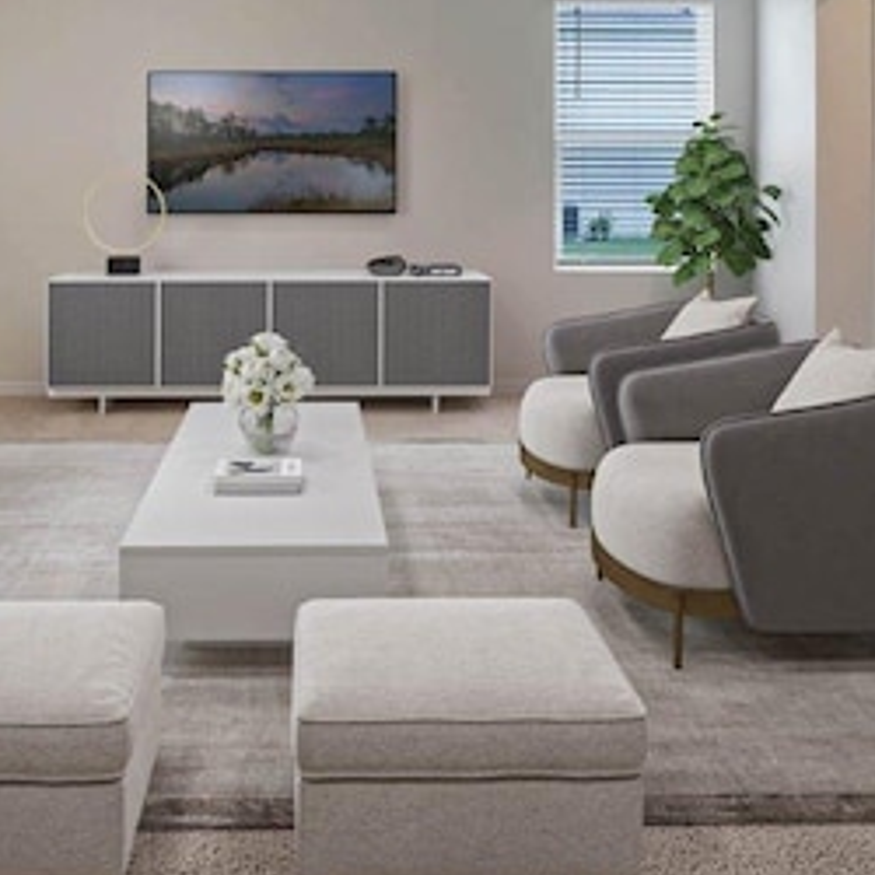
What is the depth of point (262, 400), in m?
4.191
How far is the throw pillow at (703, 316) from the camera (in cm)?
508.8
